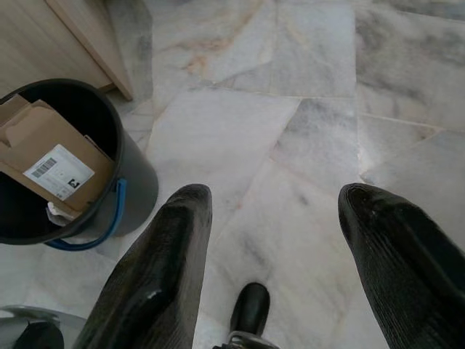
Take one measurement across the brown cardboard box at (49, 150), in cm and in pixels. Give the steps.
Physical size ≈ 13.3 cm
Edges: (26, 186), (67, 122)
Size in the image = √((67 − 26)² + (186 − 122)²) = 76 px
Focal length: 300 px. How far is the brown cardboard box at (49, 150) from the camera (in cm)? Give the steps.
Depth = focal length × physical size ÷ size in the image = 300 × 13.3 ÷ 76 = 52.5 cm
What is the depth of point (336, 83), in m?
0.747
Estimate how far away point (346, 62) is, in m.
0.758
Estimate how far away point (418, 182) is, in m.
0.679
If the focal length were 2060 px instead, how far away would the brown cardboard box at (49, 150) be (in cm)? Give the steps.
Depth = focal length × physical size ÷ size in the image = 2060 × 13.3 ÷ 76 = 360.5 cm
